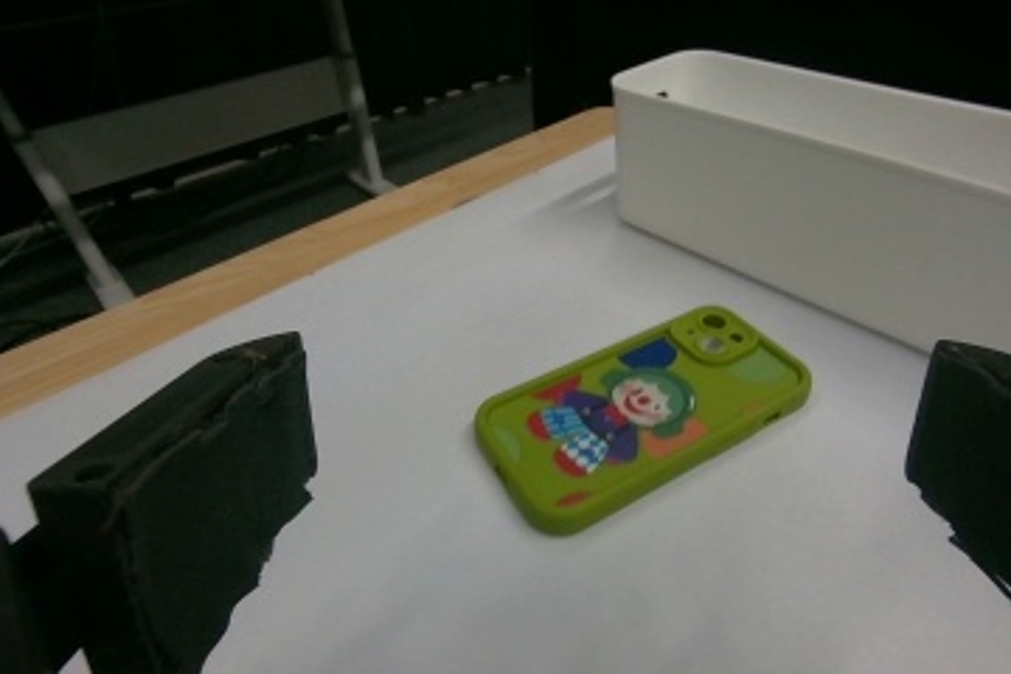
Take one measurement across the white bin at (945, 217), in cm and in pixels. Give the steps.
Real size ≈ 13.2 cm
Opposite edges: (851, 317), (897, 91)
Size in pixels = sqrt((897 - 851)^2 + (317 - 91)^2) = 231 px
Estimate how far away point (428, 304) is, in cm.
35.6
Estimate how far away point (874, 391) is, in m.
0.29
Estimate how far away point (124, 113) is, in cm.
136.2
